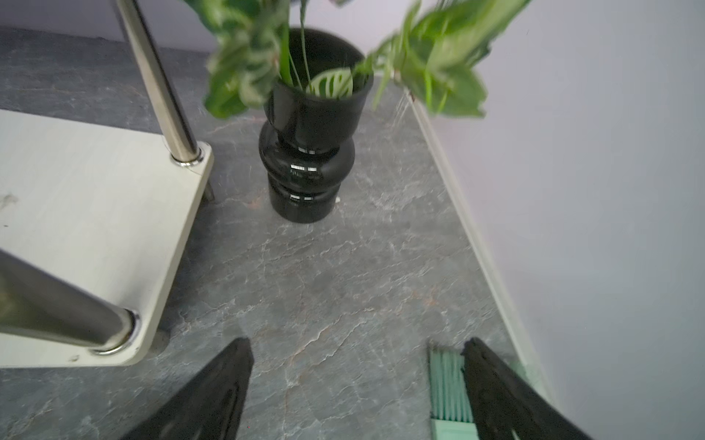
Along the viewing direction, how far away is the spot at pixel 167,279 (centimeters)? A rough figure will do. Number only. 20
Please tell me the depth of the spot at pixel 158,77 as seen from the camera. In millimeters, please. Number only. 188
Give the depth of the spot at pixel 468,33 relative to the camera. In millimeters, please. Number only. 118
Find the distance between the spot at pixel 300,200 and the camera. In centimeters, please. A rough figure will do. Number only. 29
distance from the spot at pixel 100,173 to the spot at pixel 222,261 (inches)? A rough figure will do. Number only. 5
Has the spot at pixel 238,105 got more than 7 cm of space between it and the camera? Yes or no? yes
